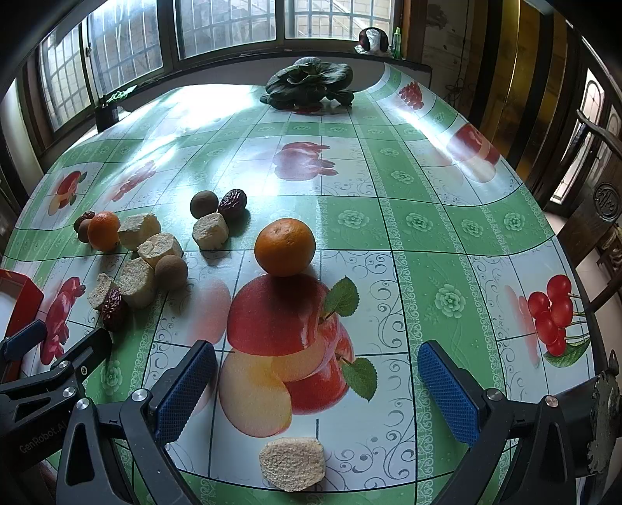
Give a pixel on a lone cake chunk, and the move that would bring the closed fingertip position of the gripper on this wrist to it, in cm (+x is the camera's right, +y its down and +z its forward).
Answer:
(292, 467), offset (-0.9, 3.9, -5.7)

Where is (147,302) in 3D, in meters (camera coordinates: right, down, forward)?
(-0.106, 0.016, 0.125)

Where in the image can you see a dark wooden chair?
(598,217)

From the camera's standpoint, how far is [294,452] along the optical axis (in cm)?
7.6

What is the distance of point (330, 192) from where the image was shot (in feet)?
0.628

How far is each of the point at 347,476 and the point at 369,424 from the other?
2.8cm

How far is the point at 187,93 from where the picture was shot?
36.1 centimetres

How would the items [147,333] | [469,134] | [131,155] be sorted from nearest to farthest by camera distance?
[147,333] → [469,134] → [131,155]

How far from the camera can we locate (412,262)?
0.148 m

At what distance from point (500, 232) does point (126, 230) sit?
12.09 inches

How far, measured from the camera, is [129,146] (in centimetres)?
27.6

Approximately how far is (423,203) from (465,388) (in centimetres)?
16.3

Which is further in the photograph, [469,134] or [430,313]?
[469,134]

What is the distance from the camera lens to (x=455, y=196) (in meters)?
0.194

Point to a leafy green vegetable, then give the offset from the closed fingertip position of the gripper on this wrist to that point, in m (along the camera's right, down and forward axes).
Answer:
(309, 84), offset (-0.008, -0.375, 0.192)

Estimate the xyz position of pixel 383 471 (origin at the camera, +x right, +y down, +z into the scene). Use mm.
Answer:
(32, 89, 79)

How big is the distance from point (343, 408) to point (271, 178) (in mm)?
191

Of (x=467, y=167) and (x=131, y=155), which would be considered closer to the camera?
(x=467, y=167)

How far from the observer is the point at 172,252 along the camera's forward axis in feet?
0.452

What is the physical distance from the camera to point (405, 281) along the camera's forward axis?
0.139m
